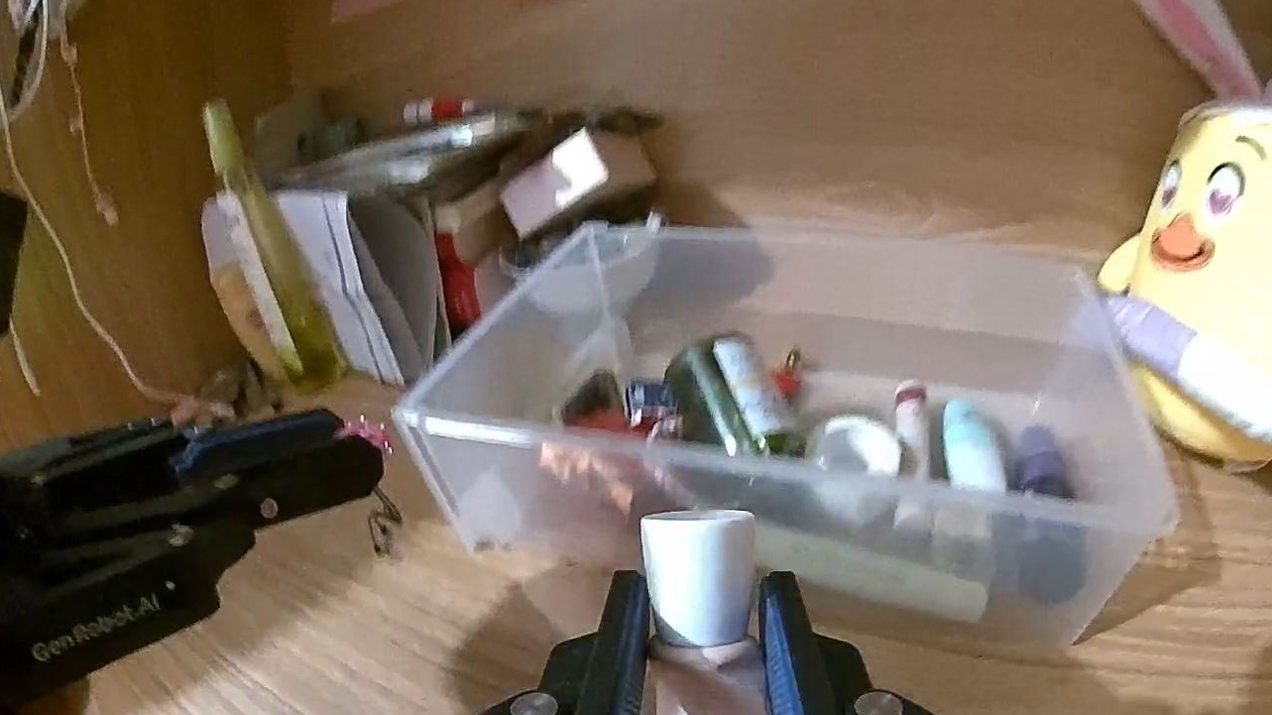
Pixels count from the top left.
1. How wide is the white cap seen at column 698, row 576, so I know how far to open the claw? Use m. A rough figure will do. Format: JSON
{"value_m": 0.02}
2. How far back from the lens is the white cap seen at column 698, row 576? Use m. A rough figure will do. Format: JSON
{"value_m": 0.11}
